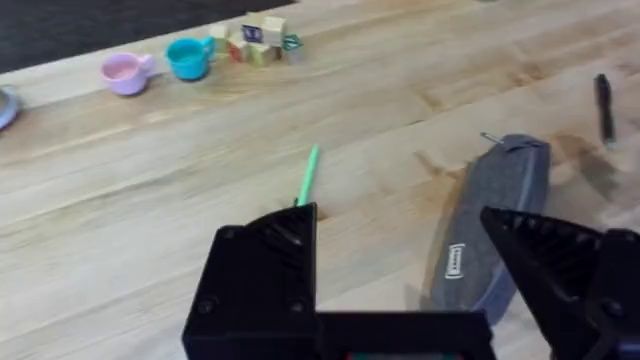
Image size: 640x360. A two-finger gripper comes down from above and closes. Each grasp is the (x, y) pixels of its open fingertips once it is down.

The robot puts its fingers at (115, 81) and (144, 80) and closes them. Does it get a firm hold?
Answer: No

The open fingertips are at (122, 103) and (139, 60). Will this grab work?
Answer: Yes

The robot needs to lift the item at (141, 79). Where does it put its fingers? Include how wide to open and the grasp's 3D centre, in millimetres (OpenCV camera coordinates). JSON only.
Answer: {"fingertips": [[100, 81], [159, 80]], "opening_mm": 87, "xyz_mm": [-278, -153, 541]}

